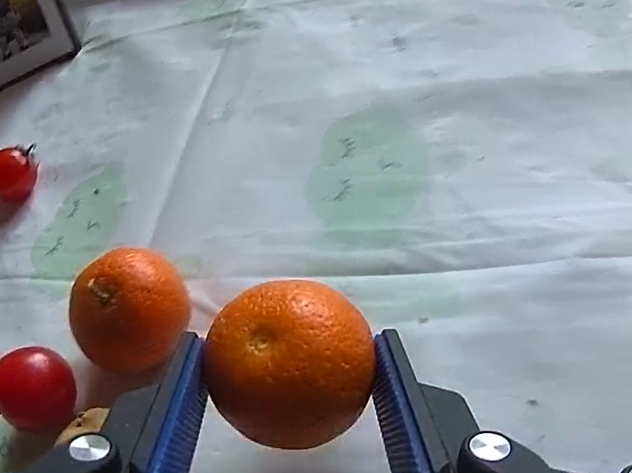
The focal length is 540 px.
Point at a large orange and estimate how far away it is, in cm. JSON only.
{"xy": [286, 356], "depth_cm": 10.4}
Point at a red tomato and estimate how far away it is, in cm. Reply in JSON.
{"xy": [30, 390], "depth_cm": 14.3}
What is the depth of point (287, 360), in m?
0.104
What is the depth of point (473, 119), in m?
0.198
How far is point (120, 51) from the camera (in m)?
0.320
